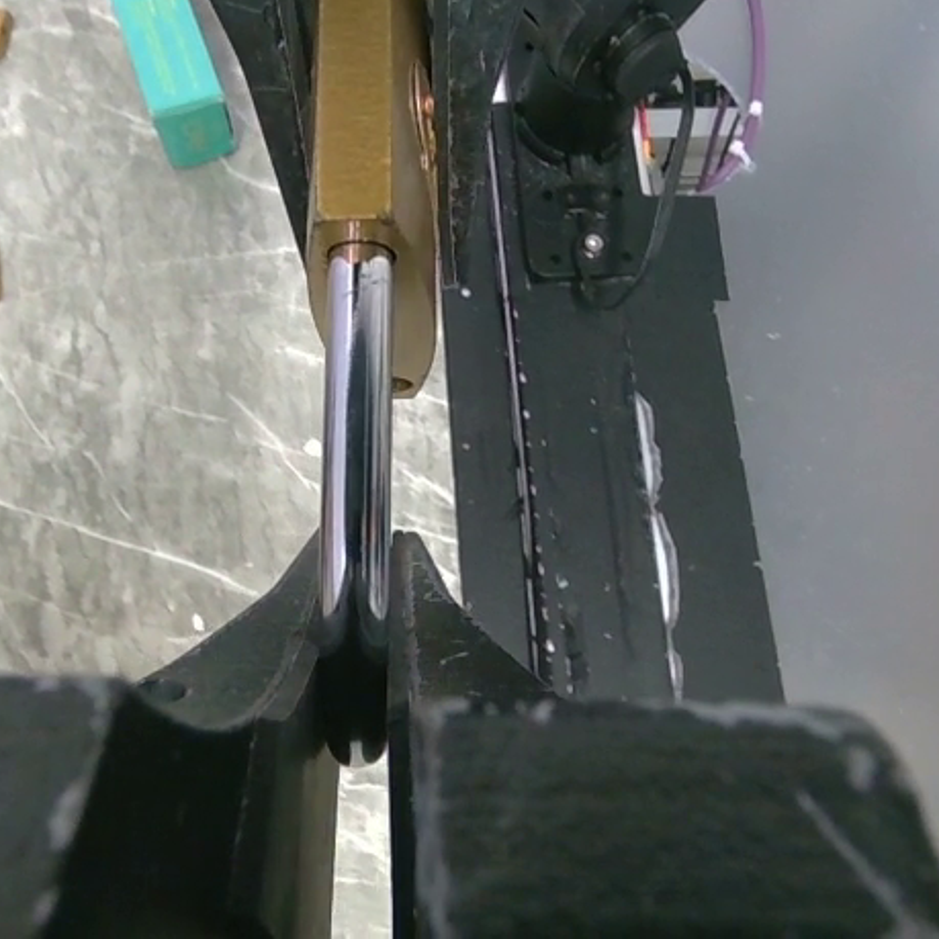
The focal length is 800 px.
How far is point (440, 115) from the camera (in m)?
0.119
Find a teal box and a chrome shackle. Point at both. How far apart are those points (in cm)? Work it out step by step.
Teal box: pixel (170, 60), depth: about 42.3 cm
Chrome shackle: pixel (354, 438), depth: about 9.7 cm
Offset across the image: about 23.9 cm
Depth offset = 42.3 - 9.7 = 32.6 cm
Straight-line distance = sqrt(offset across the image^2 + depth offset^2) = sqrt(23.9^2 + 32.6^2) = 40.4 cm
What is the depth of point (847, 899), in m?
0.030
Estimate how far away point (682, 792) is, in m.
0.032
